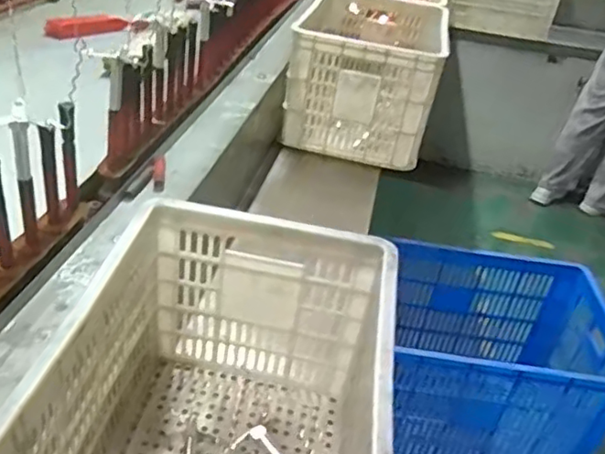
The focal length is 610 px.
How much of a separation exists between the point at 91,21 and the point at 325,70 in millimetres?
633

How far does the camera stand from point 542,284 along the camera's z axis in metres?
1.905

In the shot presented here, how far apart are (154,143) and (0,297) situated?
1.466 ft

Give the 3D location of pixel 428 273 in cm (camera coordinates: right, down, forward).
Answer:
(38.4, 14.2, 186.6)

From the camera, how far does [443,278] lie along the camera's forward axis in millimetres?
1883

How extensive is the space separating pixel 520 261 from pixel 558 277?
0.135 metres

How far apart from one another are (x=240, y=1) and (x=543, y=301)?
4.154 feet

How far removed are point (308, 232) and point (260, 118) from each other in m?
0.678

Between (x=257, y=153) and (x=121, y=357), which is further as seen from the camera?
(x=257, y=153)

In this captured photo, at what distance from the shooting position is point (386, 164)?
1.545 m

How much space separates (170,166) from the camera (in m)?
0.991

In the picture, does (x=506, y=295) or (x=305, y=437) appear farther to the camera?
(x=506, y=295)

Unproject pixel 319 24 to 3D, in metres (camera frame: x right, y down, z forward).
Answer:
(0.053, -0.642, 1.964)

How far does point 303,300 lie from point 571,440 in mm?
1133

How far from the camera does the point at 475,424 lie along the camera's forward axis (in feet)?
5.141

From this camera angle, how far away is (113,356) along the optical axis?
676mm

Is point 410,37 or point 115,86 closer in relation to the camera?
point 115,86

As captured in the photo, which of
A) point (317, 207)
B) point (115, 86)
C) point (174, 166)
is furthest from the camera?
point (317, 207)

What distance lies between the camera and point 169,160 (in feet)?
3.305

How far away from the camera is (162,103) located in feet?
3.729

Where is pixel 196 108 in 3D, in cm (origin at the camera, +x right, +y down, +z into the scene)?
(-21.3, -23.7, 121.5)

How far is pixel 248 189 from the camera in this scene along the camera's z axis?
1.372 m

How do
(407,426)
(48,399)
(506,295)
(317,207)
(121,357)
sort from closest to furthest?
(48,399) → (121,357) → (317,207) → (407,426) → (506,295)
